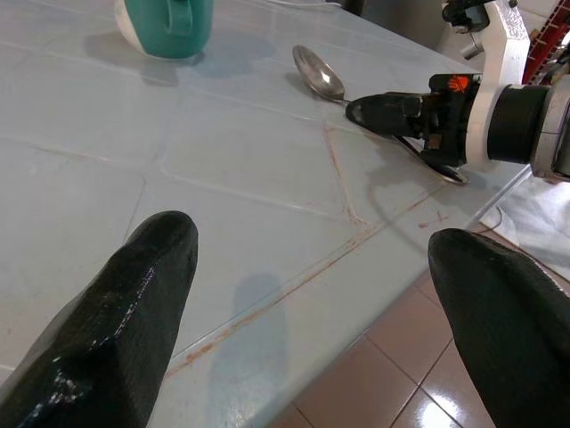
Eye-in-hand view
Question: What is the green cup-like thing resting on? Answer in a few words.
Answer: A pale tiled countertop

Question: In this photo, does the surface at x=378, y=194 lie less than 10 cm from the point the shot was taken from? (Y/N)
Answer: N

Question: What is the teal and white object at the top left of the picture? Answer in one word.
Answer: Mug

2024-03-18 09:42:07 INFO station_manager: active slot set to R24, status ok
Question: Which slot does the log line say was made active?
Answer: The active slot was set to R24.

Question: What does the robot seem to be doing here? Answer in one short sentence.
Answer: A robot gripper seems to be picking up or putting down a piece of cutlery on the counter.

